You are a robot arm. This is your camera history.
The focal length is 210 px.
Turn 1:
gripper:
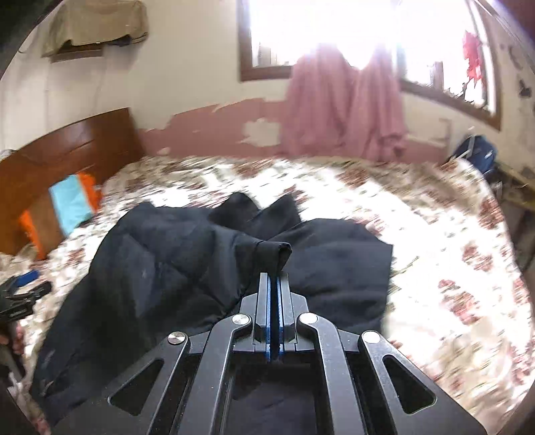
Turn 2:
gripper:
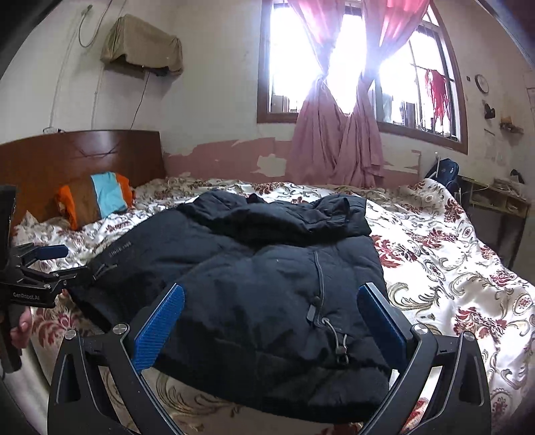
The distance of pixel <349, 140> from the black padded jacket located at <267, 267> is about 1294 mm.
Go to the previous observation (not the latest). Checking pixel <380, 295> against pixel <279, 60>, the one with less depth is pixel <380, 295>.
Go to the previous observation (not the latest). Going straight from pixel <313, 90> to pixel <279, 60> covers 308 mm.
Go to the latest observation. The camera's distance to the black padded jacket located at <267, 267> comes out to 240 mm.
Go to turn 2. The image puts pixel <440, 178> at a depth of 1026 mm.
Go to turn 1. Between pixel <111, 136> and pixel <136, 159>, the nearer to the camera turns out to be pixel <111, 136>.
